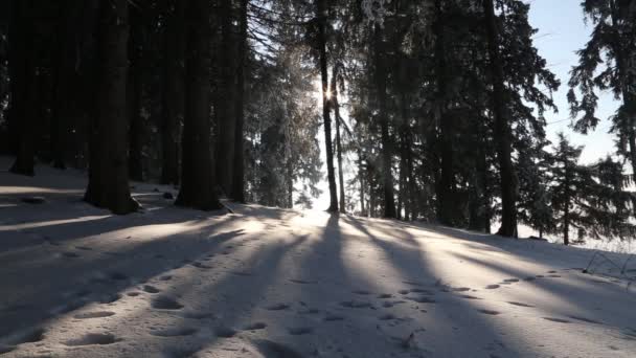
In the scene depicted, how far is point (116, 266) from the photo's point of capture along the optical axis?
10.6 ft

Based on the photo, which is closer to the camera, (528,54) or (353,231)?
(353,231)

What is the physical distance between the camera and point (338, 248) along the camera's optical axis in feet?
16.8

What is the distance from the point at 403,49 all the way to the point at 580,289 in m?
10.2

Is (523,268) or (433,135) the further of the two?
(433,135)

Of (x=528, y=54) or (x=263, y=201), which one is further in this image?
(x=263, y=201)

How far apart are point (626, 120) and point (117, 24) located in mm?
16044

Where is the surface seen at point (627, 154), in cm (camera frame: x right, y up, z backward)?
(1259, 100, -1480)

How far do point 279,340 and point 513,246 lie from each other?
8.19 metres

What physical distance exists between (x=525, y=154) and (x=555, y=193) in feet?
27.3

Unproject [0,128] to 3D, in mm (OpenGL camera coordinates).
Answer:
(-15045, 2404, -17219)

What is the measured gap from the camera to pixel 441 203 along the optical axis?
1421 centimetres

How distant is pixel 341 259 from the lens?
4398 mm

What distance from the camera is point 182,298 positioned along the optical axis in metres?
2.61

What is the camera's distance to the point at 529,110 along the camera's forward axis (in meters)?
14.4

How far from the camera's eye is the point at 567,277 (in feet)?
14.2

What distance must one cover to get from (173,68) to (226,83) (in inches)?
118

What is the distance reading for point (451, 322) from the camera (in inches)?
96.8

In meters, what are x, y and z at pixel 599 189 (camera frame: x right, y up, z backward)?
(14.98, -0.58, -19.31)

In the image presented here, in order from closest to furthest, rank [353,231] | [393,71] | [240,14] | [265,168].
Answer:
[353,231] < [240,14] < [393,71] < [265,168]

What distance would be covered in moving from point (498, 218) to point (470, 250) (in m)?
15.1

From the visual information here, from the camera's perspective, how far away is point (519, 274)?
13.9 feet

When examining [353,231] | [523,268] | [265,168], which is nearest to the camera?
[523,268]
